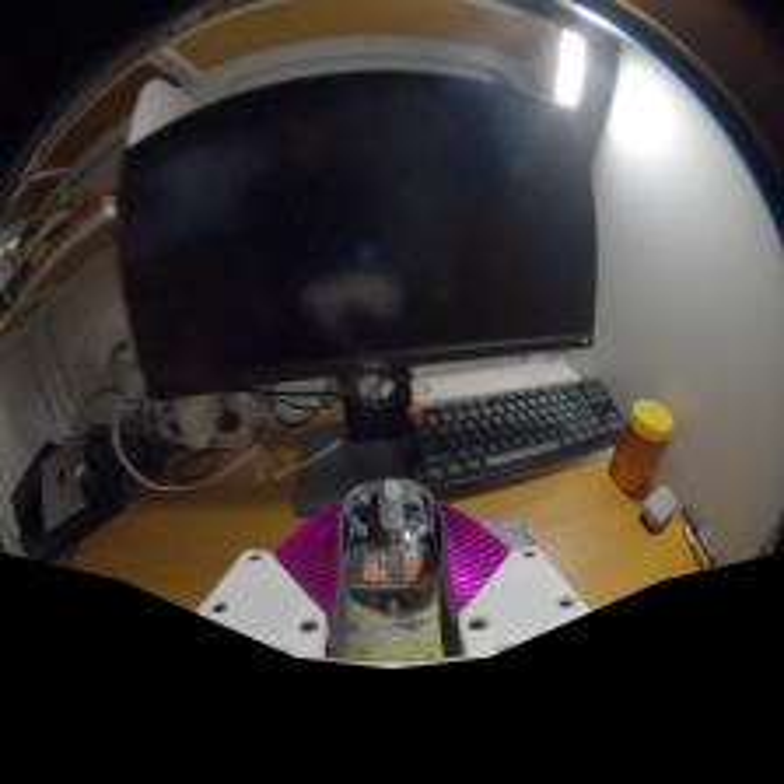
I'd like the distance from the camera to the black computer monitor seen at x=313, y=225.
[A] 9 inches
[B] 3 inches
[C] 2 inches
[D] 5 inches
[A]
